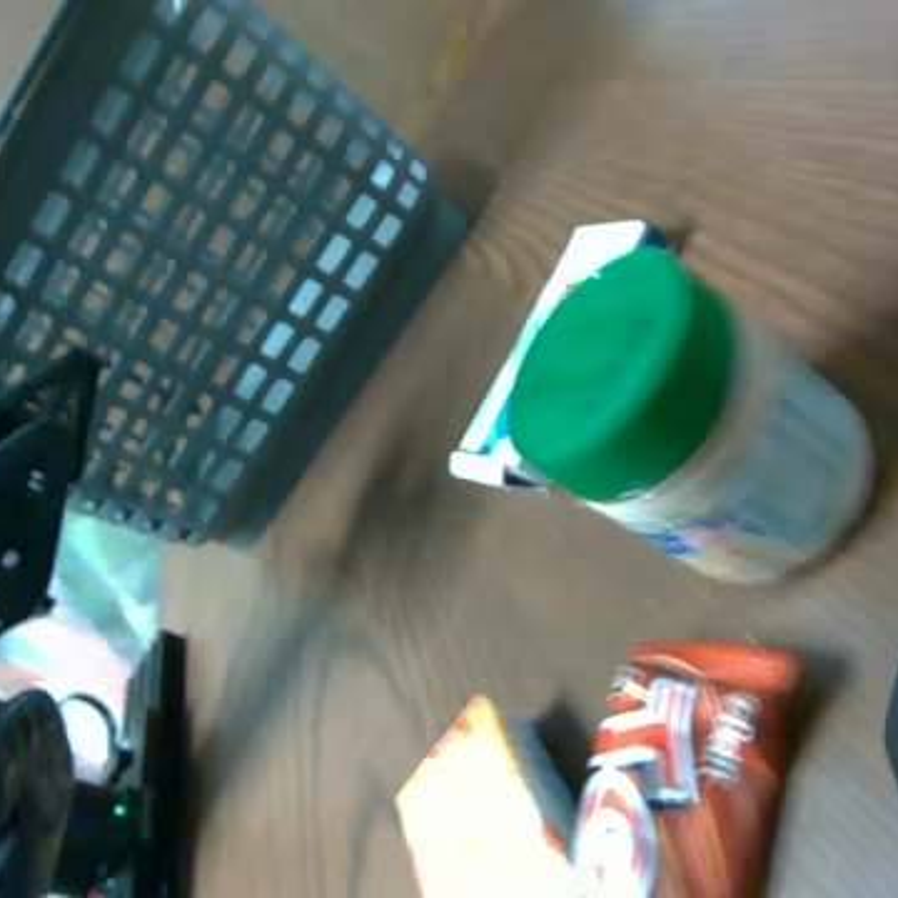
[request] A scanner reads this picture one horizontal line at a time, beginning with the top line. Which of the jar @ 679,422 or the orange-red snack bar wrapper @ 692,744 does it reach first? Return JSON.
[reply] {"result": "the jar"}
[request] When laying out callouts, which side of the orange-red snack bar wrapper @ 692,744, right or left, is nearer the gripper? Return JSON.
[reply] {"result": "left"}
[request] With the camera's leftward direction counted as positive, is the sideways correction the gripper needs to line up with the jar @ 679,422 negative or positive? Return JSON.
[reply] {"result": "negative"}
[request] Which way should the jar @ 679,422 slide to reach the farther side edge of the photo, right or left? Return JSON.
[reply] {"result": "left"}
